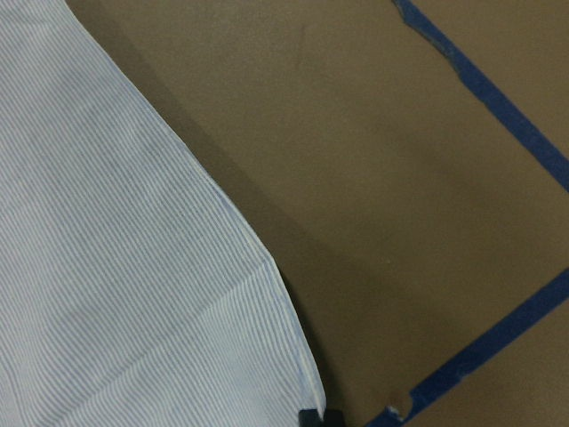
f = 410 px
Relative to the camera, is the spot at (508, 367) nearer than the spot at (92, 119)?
yes
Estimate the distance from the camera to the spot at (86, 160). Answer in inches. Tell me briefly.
Estimated at 8.9 in.
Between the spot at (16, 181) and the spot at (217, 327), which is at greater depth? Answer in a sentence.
The spot at (16, 181) is deeper.
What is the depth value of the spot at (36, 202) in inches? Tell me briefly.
Estimated at 9.0 in.
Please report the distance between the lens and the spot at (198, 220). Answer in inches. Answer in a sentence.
The camera is 8.4 in from the spot at (198, 220).
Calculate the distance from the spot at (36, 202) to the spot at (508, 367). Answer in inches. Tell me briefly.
Around 10.0 in.
